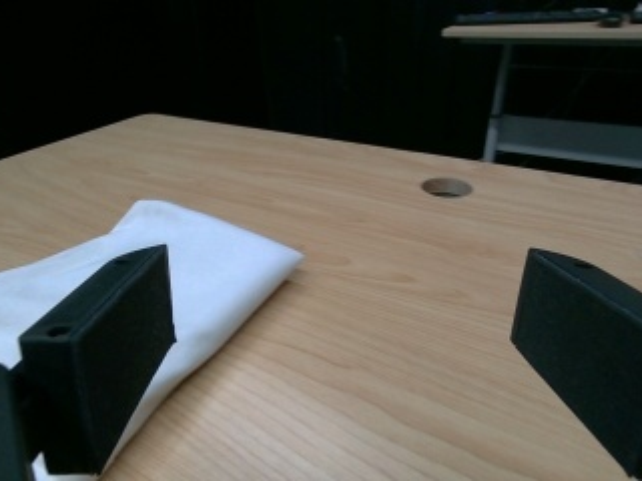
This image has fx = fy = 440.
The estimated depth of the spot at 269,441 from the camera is 20 cm.
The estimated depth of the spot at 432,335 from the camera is 26 cm.
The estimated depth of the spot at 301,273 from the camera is 32 cm.
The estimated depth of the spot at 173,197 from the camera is 44 cm.
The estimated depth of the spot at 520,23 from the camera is 140 cm.
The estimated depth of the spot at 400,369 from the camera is 24 cm.
